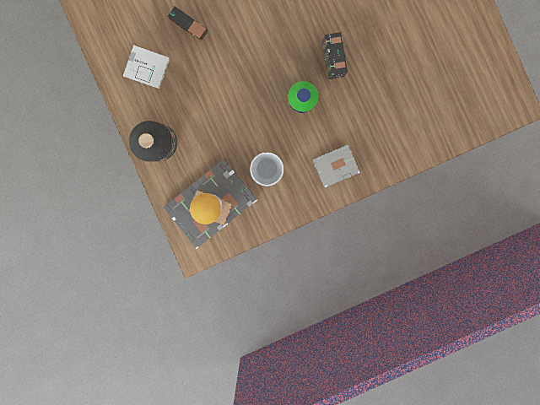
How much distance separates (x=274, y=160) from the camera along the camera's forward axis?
3.053 m

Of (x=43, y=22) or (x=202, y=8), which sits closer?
(x=202, y=8)

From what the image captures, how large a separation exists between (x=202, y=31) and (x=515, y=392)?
144.6cm

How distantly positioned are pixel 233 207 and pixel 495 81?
0.675 m

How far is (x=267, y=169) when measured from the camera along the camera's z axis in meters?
3.070

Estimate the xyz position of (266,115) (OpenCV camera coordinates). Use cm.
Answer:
(-0.9, -20.3, 307.0)

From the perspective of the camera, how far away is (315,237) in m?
3.708

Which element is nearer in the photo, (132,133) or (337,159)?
(132,133)

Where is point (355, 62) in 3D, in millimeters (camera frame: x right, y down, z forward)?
(199, -326, 3066)

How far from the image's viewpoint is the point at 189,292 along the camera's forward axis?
371.3cm

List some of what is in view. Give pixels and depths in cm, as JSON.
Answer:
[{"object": "book", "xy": [218, 186], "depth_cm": 304.8}]

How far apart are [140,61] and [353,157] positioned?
0.541m

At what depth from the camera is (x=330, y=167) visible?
3046 mm

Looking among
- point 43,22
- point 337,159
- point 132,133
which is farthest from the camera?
point 43,22

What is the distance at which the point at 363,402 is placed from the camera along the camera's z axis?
372.3 centimetres

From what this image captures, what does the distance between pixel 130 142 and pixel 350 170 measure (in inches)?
20.97

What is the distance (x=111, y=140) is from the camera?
3.699 m

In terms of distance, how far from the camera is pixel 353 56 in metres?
3.066
